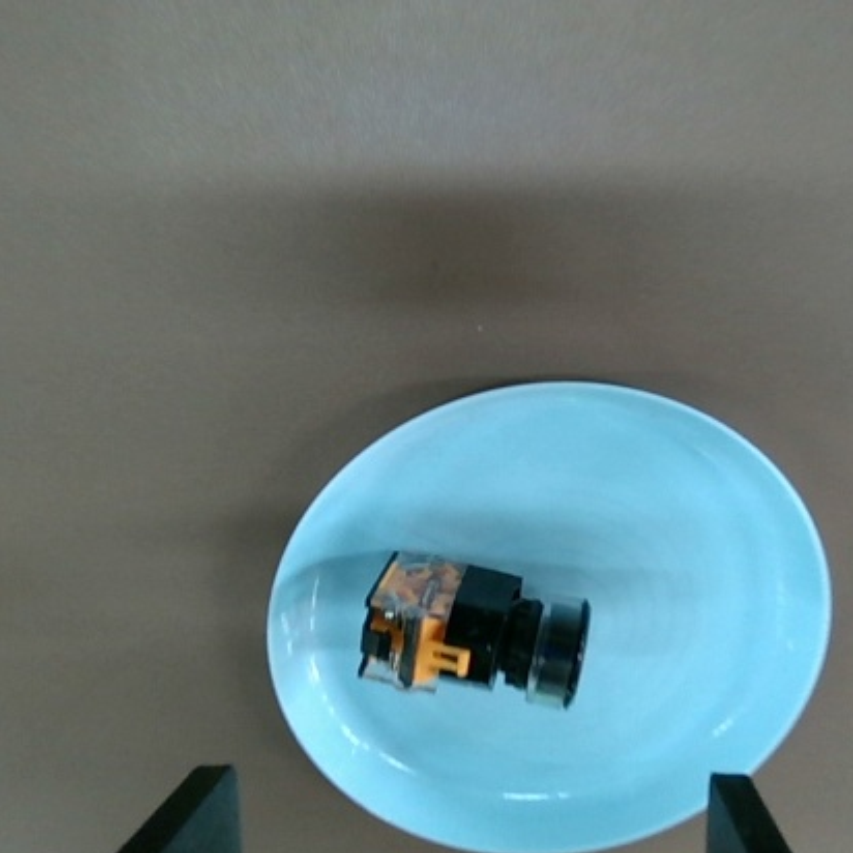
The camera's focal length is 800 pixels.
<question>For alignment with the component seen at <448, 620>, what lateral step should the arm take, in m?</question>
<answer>left by 0.013 m</answer>
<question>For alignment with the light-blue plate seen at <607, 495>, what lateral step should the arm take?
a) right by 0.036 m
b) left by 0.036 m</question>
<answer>a</answer>
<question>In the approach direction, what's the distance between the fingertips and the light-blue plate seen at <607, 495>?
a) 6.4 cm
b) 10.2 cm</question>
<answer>b</answer>
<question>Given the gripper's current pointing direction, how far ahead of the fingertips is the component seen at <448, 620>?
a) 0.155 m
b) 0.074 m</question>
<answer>b</answer>
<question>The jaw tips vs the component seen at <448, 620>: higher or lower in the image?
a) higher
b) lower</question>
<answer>b</answer>
